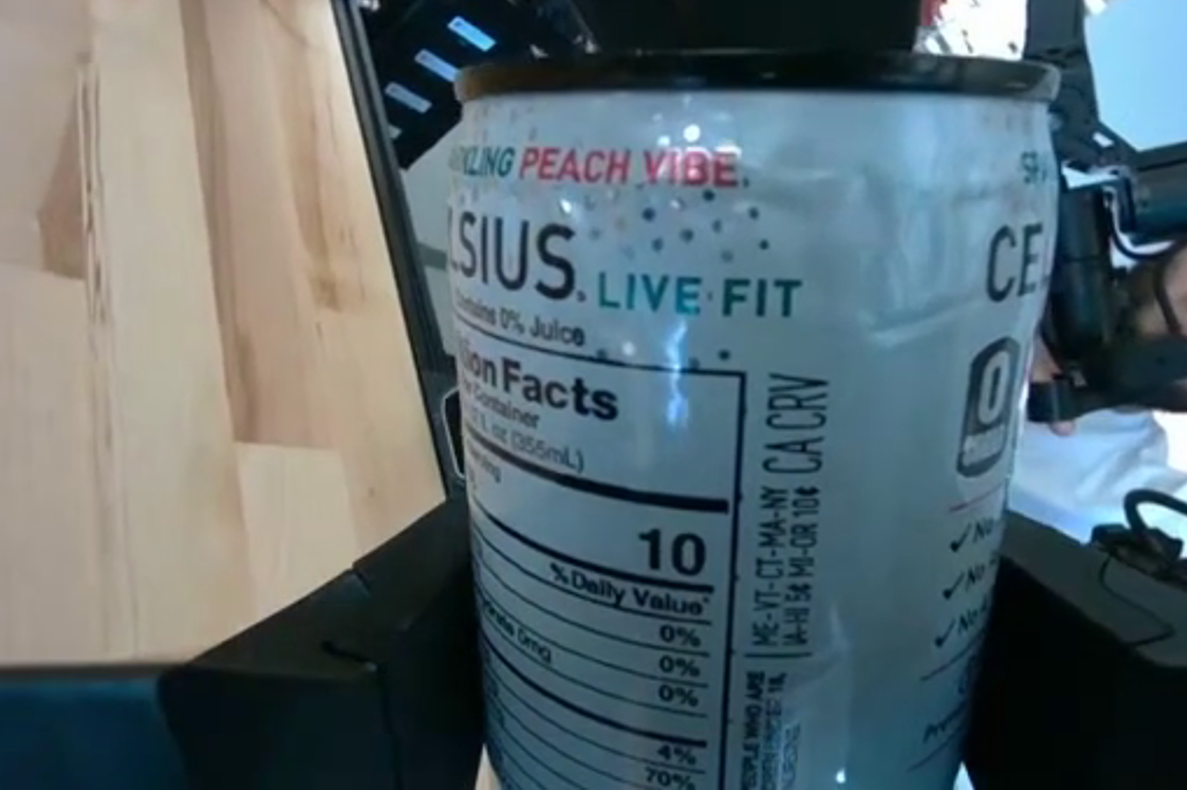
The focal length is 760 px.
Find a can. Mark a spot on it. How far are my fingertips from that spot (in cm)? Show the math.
Where the fingertips would meet: at (707, 509), depth: about 11.0 cm
Can: at (754, 222), depth: about 5.4 cm
Forward = object depth - fingertip depth = 5.4 - 11.0 = -5.6 cm
Right of the fingertips: about -0.2 cm
Down from the fingertips: about -3.0 cm
Total distance = sqrt(forward^2 + right^2 + down^2) = sqrt((-5.6)^2 + (-0.2)^2 + (-3.0)^2) = 6.4 cm
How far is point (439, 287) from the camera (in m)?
0.41
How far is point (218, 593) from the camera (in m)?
0.24
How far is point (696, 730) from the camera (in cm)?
6.5
